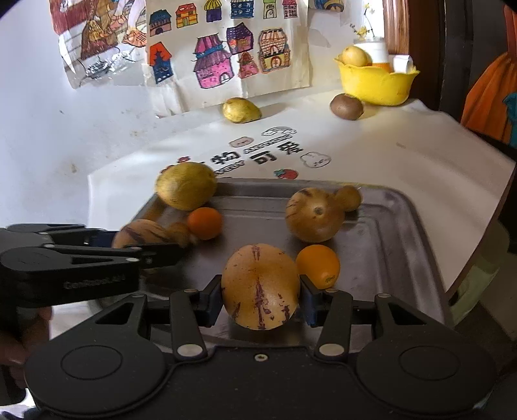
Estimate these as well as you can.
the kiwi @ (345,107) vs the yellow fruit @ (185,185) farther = kiwi
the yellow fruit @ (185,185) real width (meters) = 0.059
